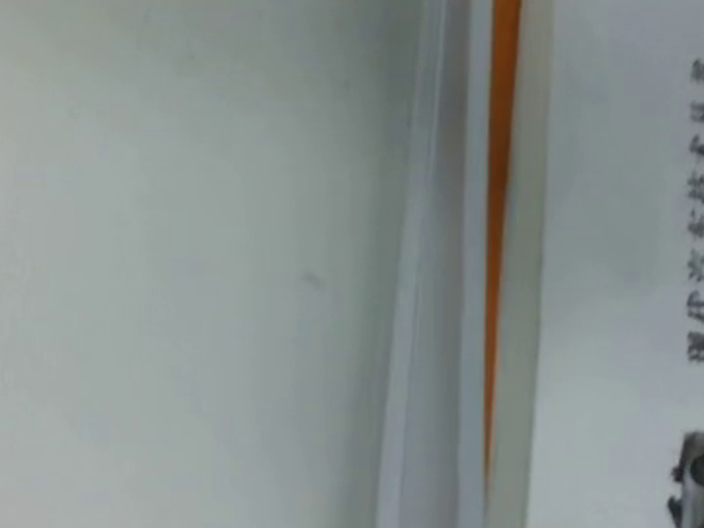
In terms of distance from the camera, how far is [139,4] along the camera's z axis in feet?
1.04

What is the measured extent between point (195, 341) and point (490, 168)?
0.298 feet

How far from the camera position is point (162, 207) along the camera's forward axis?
306mm

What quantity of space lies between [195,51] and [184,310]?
72 mm

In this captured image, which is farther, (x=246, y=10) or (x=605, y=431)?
(x=246, y=10)

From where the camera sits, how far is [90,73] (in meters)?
0.31

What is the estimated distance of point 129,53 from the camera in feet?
1.03

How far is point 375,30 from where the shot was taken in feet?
1.10

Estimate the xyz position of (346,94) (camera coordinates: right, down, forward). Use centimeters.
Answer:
(-0.2, -4.7, 32.8)

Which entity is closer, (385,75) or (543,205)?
(543,205)

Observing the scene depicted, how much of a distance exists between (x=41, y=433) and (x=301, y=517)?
0.225ft

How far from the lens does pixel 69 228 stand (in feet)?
0.97

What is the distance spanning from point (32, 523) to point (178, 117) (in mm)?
111

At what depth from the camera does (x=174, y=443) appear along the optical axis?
0.29 meters

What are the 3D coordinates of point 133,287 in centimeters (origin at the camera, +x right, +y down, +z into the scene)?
(-5.6, 0.6, 29.9)

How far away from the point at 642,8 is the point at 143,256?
0.13 meters

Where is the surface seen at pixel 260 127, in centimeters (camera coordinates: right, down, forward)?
(-2.5, -3.7, 31.9)

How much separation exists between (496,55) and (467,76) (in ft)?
0.06

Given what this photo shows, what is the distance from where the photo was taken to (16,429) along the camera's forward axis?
284mm

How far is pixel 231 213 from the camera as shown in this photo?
31.1 cm
